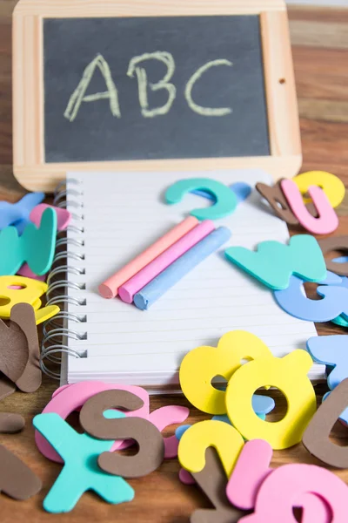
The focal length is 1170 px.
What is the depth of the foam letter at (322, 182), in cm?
85.3
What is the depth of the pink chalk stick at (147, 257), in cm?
76.6
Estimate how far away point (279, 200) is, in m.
0.819
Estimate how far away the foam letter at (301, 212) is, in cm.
82.5
